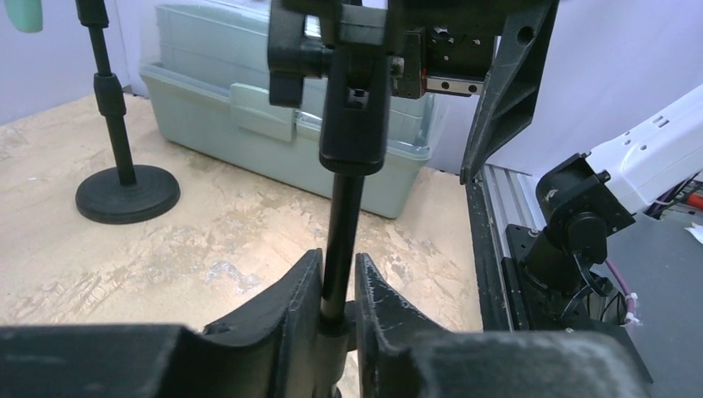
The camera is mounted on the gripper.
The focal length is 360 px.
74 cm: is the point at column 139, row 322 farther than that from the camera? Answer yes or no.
No
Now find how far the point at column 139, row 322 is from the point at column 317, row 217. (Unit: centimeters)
They're about 23.1 cm apart.
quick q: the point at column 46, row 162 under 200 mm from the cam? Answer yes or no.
No
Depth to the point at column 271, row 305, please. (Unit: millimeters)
Maybe 88 mm.
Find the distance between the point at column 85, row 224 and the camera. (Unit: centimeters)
Estimated at 39.2 cm.
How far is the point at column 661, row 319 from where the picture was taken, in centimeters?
Its depth is about 42.2 cm.
